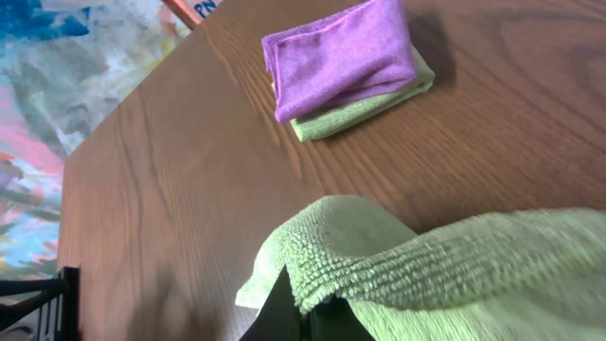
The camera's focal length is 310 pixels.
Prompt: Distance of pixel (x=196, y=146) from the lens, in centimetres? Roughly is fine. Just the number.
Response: 47

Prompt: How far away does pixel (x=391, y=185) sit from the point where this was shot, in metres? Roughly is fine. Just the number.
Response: 0.28

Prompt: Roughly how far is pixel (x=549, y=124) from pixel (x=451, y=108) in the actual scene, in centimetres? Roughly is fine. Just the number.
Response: 8

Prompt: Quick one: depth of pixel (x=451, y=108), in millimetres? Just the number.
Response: 285

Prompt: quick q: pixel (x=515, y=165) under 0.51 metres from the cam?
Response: Yes.

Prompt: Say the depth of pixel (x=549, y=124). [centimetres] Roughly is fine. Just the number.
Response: 24

